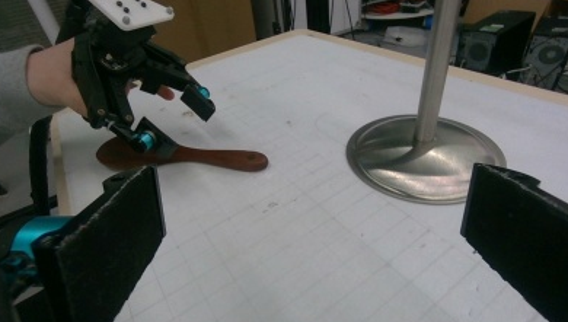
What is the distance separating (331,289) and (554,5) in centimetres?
258.4

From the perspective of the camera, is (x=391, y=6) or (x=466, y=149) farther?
(x=391, y=6)

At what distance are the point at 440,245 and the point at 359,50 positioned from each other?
443mm

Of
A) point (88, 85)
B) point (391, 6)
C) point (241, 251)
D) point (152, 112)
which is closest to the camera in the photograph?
point (241, 251)

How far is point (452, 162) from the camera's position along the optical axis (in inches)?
11.65

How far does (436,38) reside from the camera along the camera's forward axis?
254 millimetres

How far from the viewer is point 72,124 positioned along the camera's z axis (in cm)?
47.7

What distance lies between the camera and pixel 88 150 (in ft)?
1.34

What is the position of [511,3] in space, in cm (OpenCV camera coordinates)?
(145.7, -100.6, 204.4)

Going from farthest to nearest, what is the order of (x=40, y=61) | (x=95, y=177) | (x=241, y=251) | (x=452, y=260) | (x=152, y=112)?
1. (x=152, y=112)
2. (x=95, y=177)
3. (x=40, y=61)
4. (x=241, y=251)
5. (x=452, y=260)

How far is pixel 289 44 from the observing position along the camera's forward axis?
2.176ft

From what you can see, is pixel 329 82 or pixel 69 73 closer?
pixel 69 73

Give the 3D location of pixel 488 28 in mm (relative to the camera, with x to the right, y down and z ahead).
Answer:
(935, -606, 1458)

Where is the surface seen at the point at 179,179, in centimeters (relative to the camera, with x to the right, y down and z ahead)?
(-11.1, 2.0, 33.5)

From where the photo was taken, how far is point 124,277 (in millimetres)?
73

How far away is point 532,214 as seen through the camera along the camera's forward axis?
72 mm

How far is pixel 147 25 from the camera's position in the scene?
27.8 centimetres

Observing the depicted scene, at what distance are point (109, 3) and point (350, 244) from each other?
0.27 m

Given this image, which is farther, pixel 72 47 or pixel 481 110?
pixel 481 110

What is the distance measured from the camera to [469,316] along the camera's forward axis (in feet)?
0.63

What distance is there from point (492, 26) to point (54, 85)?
1.75 metres

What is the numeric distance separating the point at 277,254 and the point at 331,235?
46 millimetres

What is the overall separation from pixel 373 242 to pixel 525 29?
1818 millimetres
